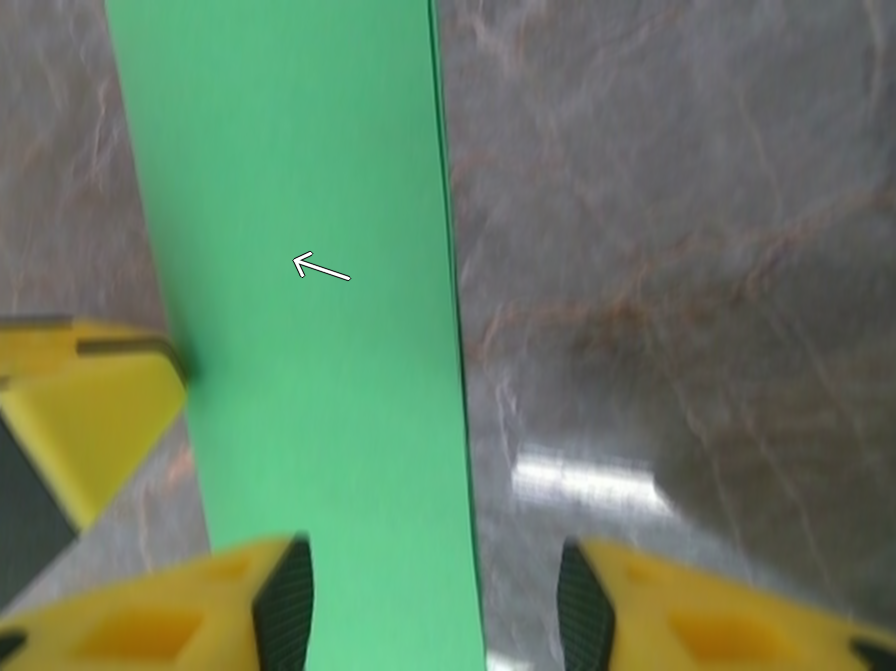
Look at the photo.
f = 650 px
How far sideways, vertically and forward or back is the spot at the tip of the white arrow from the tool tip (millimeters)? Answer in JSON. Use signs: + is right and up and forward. {"right_mm": -30, "up_mm": 23, "forward_mm": 63}
